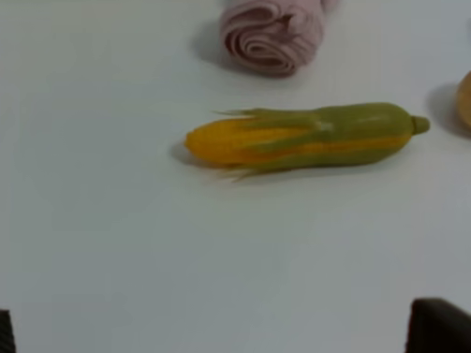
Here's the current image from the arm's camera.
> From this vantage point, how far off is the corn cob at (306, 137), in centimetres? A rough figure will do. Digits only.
44
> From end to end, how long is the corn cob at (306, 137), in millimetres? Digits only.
198
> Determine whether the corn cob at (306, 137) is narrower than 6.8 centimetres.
Yes
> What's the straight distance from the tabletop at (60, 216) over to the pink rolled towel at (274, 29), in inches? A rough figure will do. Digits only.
9
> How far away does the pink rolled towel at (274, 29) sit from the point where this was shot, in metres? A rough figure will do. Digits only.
0.48
